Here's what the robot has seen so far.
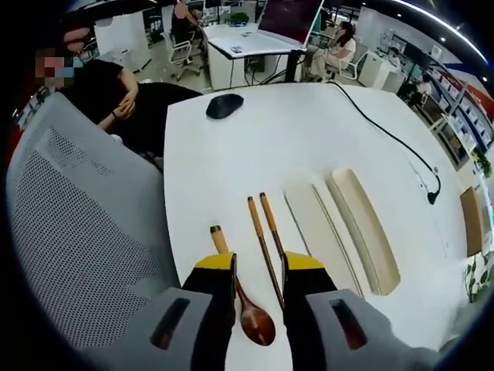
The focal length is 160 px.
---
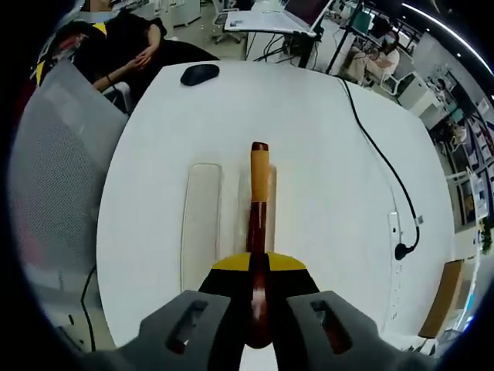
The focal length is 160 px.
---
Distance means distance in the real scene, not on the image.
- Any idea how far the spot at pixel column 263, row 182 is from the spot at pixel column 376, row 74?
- 2204 millimetres
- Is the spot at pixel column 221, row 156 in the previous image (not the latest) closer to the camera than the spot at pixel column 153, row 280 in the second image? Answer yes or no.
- No
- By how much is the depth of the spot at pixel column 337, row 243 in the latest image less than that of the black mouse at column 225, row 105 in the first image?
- 118 millimetres
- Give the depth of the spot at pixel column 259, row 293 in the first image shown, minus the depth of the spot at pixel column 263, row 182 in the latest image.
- 39 millimetres
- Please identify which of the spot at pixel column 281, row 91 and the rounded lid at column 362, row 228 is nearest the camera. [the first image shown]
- The rounded lid at column 362, row 228
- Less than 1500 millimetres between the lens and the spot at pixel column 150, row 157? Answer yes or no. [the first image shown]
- Yes
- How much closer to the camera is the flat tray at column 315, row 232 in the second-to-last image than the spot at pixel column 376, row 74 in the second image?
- 1010 millimetres
